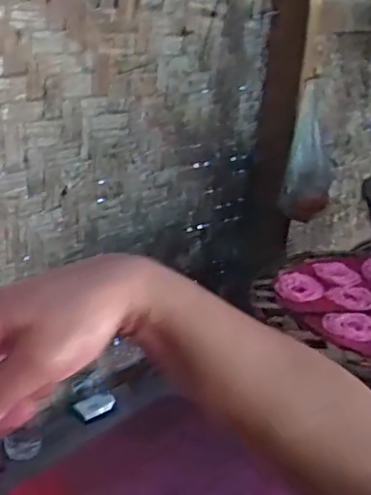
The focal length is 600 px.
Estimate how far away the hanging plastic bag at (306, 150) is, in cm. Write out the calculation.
Opposite edges: (322, 79), (294, 220)
True span ~ 31.8 cm
Span in the image = sqrt((322 - 294)**2 + (220 - 79)**2) = 144 px
Distance = focal length * true span / span in the image = 600 * 31.8 / 144 = 132.5 cm
